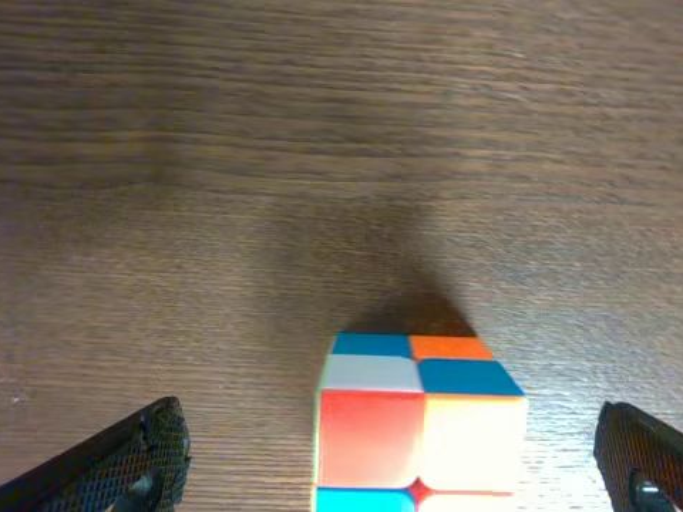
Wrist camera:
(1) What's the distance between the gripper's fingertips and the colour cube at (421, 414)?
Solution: roughly 1.5 cm
